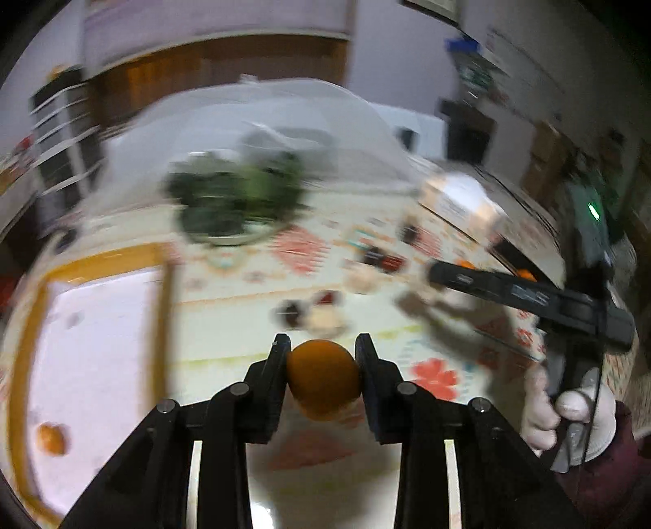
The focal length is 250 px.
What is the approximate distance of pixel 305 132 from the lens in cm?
42.4

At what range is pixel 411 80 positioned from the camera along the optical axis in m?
1.111

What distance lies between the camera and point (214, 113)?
1.248 ft

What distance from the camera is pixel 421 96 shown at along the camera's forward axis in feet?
3.943

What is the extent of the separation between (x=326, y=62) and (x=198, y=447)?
1638mm

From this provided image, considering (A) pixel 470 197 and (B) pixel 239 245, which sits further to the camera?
(A) pixel 470 197

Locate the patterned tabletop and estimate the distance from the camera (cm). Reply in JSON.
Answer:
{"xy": [228, 301], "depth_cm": 24.8}

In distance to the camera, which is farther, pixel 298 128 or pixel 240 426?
pixel 298 128

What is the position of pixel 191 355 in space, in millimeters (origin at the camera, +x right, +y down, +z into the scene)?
(-122, 73, 200)

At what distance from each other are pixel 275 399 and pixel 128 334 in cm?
21.7

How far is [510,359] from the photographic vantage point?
216mm

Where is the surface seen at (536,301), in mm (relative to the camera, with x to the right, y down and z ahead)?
(117, 14, 100)

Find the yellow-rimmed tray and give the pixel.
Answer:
(92,325)

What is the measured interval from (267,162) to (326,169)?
0.355 feet

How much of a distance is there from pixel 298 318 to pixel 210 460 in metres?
0.176

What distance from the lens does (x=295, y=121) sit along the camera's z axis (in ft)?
1.369

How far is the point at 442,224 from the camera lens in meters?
0.395

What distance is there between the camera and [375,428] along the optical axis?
0.239ft

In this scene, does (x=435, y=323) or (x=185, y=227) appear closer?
(x=435, y=323)

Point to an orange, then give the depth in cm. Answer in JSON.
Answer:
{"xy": [323, 376], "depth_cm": 9.8}
